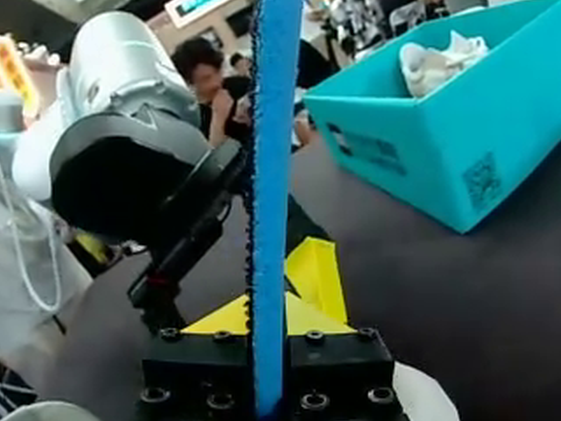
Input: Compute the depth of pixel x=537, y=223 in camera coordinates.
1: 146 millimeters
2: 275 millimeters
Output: 2
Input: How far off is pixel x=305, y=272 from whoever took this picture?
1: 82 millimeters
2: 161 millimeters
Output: 2
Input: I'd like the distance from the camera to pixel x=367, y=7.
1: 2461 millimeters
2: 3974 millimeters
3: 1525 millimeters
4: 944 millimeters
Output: 2
